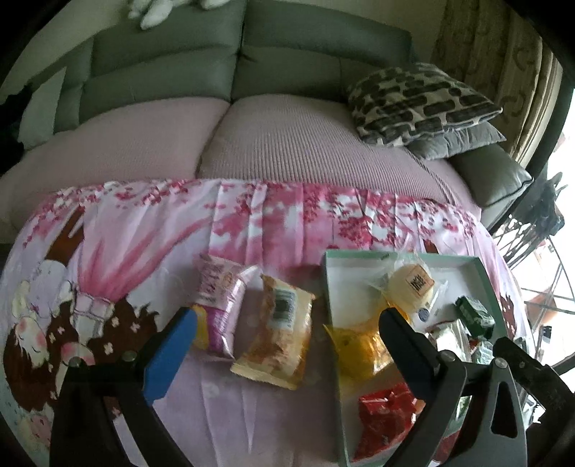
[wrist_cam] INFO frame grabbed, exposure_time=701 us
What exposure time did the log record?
701 us
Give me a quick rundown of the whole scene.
A pink patterned cloth is spread out in front of a sofa with cushions. Two packets lie on the cloth, and a pale green container on the right holds more packets in mixed colours. Dark gripper fingers show at the bottom of the frame.
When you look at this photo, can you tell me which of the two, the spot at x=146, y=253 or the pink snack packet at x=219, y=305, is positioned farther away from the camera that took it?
the spot at x=146, y=253
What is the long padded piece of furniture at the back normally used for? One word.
Sitting
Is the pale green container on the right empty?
No, it has several packets in it.
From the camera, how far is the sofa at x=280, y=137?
0.442 m
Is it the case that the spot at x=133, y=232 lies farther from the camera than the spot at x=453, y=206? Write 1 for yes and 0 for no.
0
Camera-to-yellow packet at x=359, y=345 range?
0.157 m
